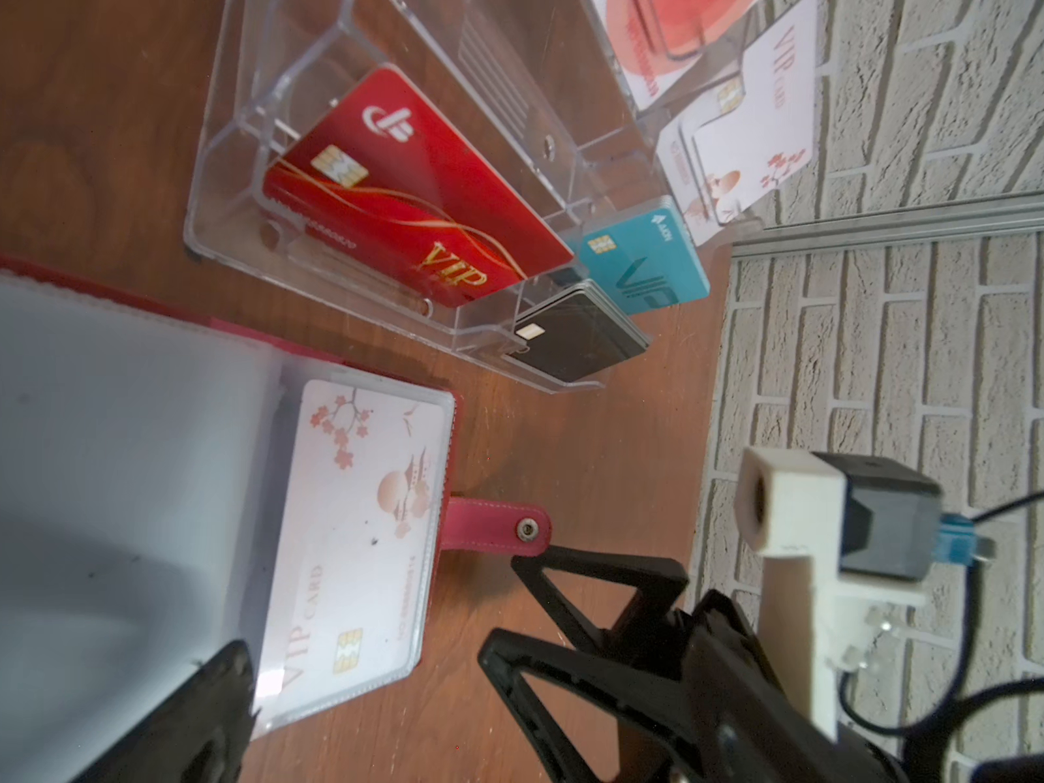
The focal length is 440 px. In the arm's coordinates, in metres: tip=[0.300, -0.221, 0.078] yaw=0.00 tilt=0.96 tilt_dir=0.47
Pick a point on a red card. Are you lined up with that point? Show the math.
Red card: at (401, 197)
Going straight down, the gripper lands at: (323, 588)
Error right in the picture ~ 0.011 m
Error up in the picture ~ 0.099 m
Picture right, in the arm's axes = (cos(yaw), sin(yaw)) = (cos(0.00), sin(0.00)) = (1.000, 0.000)
Picture up, in the arm's axes = (-sin(yaw), cos(yaw)) = (0.000, 1.000)
Move = error right * picture right + error up * picture up = 0.011 * (1.000, 0.000) + 0.099 * (0.000, 1.000) = (0.011, 0.099) m
Goal = tip + move = (0.300, -0.221) + (0.011, 0.099) = (0.311, -0.122) m
Length of the move = sqrt(0.011**2 + 0.099**2) = 0.100 m
Lined up (within 0.02 m)? 0.100 >= 0.02, so no
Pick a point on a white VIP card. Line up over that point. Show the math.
White VIP card: at (371, 438)
Going straight down, the gripper lands at: (323, 588)
Error right in the picture ~ 0.017 m
Error up in the picture ~ 0.038 m
Picture right, in the arm's axes = (cos(yaw), sin(yaw)) = (cos(0.00), sin(0.00)) = (1.000, 0.000)
Picture up, in the arm's axes = (-sin(yaw), cos(yaw)) = (0.000, 1.000)
Move = error right * picture right + error up * picture up = 0.017 * (1.000, 0.000) + 0.038 * (0.000, 1.000) = (0.017, 0.038) m
Goal = tip + move = (0.300, -0.221) + (0.017, 0.038) = (0.317, -0.183) m
Length of the move = sqrt(0.017**2 + 0.038**2) = 0.042 m
Lined up before moving (within 0.02 m)? 0.042 >= 0.02, so no
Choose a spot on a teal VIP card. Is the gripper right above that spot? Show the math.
Teal VIP card: at (641, 259)
Going straight down, the gripper lands at: (323, 588)
Error right in the picture ~ 0.122 m
Error up in the picture ~ 0.101 m
Picture right, in the arm's axes = (cos(yaw), sin(yaw)) = (cos(0.00), sin(0.00)) = (1.000, 0.000)
Picture up, in the arm's axes = (-sin(yaw), cos(yaw)) = (0.000, 1.000)
Move = error right * picture right + error up * picture up = 0.122 * (1.000, 0.000) + 0.101 * (0.000, 1.000) = (0.122, 0.101) m
Goal = tip + move = (0.300, -0.221) + (0.122, 0.101) = (0.422, -0.120) m
Length of the move = sqrt(0.122**2 + 0.101**2) = 0.158 m
Lined up (within 0.02 m)? 0.158 >= 0.02, so no
